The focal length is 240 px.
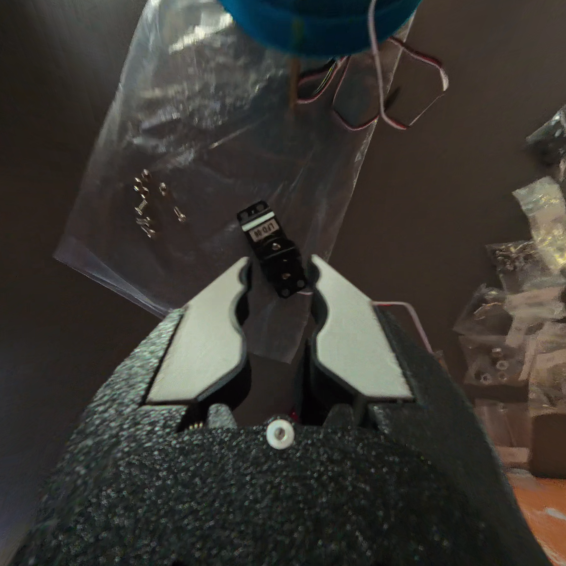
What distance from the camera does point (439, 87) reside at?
0.169 metres

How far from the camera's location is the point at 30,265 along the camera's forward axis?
159 millimetres

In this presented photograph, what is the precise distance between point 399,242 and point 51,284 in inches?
9.35

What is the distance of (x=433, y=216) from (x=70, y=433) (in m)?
0.285

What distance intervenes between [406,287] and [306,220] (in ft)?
0.274

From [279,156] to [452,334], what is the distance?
0.565 ft

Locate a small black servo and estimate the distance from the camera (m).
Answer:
[266,238], 0.124 m

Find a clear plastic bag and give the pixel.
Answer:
(199, 122)

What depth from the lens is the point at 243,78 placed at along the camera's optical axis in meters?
0.166

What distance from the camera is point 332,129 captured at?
0.546 feet

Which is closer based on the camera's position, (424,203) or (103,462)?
(103,462)

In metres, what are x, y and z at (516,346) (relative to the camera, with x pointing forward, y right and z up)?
(0.163, 0.160, -0.044)

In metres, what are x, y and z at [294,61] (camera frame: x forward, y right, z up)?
(0.159, 0.008, 0.148)

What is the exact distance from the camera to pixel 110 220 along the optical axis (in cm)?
16.1

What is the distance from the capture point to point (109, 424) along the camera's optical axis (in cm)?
5.7

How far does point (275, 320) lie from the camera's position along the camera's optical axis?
16.2cm

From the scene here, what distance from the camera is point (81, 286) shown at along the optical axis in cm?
15.9

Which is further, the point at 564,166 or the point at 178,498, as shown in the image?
the point at 564,166
